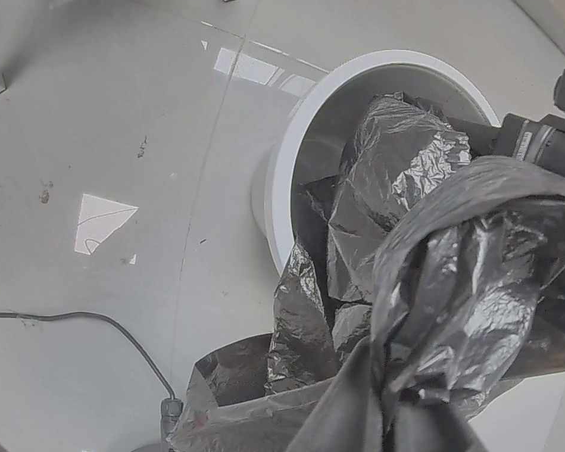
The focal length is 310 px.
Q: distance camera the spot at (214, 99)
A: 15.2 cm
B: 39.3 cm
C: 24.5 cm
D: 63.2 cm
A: B: 39.3 cm
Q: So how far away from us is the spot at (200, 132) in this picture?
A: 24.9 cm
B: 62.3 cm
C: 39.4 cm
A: C: 39.4 cm
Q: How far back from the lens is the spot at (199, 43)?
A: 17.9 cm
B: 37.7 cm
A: B: 37.7 cm
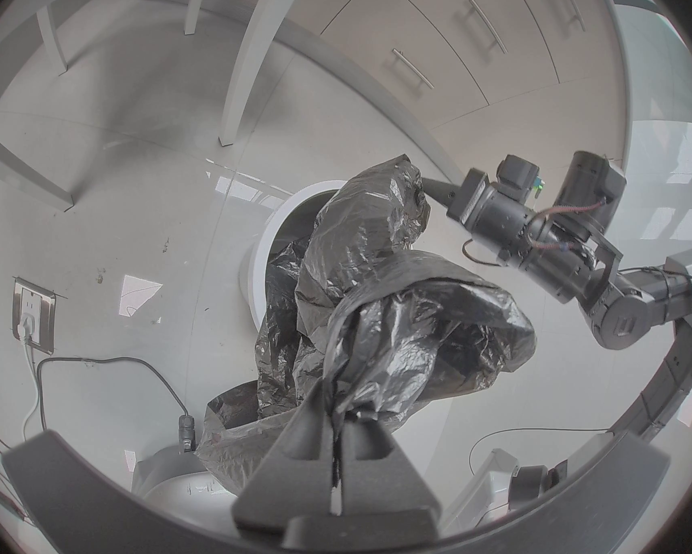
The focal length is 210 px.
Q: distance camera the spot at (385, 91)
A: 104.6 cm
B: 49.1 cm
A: B: 49.1 cm
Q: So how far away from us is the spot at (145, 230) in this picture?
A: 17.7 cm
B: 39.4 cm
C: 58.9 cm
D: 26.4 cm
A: D: 26.4 cm
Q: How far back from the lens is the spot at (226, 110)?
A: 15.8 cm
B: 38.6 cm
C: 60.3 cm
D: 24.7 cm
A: D: 24.7 cm
